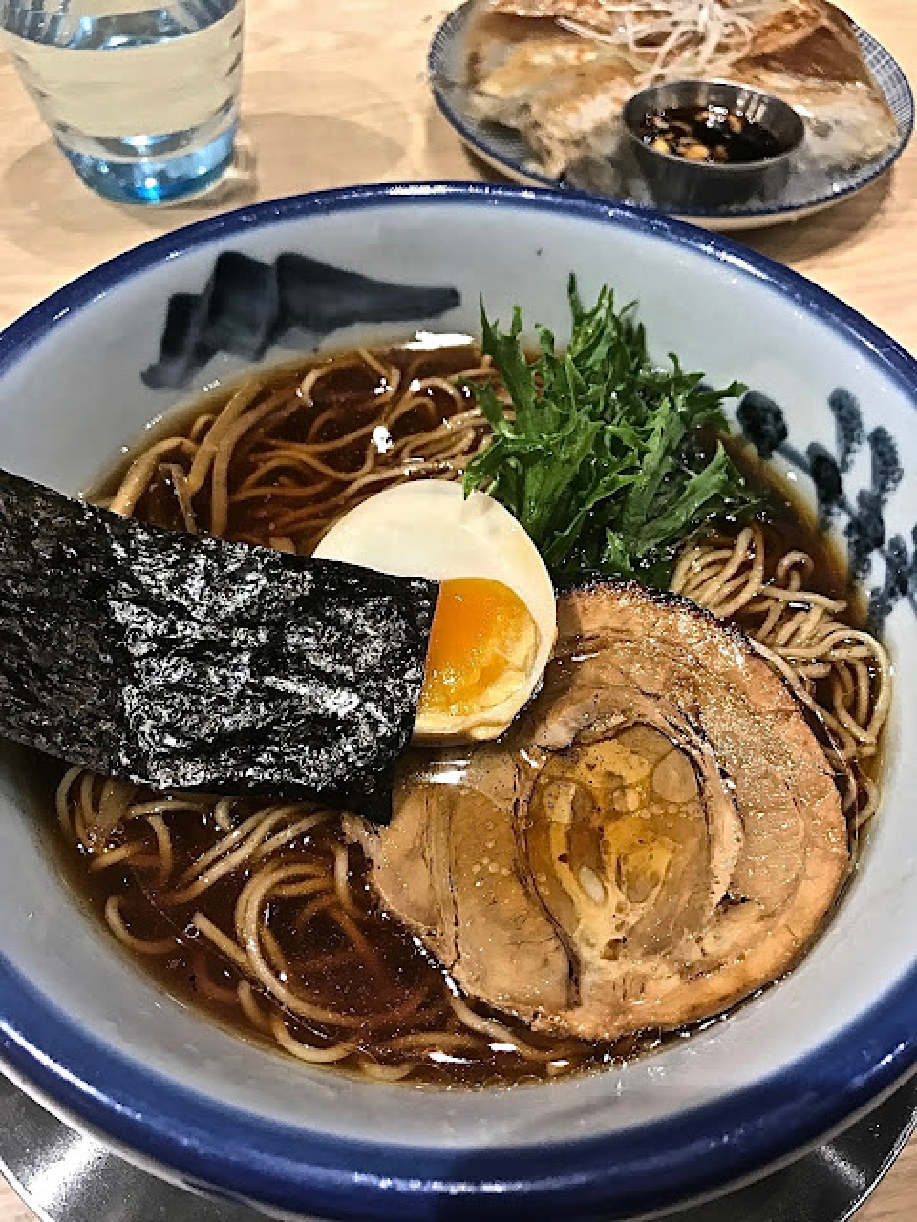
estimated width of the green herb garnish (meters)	0.053
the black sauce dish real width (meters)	0.051
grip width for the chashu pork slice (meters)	0.088
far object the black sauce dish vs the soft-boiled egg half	black sauce dish
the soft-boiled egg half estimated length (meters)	0.055
